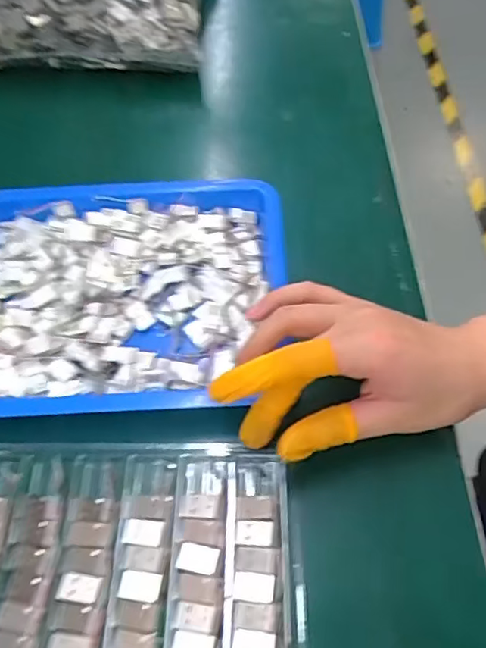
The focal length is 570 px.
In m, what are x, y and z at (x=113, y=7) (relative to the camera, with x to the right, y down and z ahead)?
(-0.109, -0.267, 0.469)

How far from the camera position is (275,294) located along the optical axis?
12.64 inches

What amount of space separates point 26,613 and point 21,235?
0.769 ft

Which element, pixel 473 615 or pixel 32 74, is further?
pixel 32 74

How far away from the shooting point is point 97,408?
315mm

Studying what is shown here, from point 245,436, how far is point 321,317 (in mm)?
76

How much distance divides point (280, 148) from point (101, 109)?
0.17m

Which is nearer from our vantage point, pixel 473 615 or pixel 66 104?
pixel 473 615

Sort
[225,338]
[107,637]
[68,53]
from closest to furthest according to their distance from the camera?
[107,637] → [225,338] → [68,53]

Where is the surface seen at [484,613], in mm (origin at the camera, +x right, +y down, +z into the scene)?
(116, 139, 282)

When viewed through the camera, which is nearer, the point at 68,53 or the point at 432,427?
the point at 432,427

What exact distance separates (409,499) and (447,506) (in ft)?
0.07

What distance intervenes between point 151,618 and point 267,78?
1.438 ft

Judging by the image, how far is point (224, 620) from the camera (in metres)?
0.28

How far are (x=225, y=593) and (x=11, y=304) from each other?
22.0 centimetres

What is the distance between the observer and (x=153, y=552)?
11.56 inches

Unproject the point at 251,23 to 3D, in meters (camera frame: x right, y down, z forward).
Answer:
(0.009, -0.297, 0.548)

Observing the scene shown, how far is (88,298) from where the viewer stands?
1.217 feet

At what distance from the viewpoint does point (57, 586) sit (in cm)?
28.7

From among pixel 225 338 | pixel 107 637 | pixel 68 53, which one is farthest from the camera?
pixel 68 53

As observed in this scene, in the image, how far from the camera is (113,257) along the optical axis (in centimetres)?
38.5

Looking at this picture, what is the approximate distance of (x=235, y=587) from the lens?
285mm

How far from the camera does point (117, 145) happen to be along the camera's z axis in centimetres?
53.3
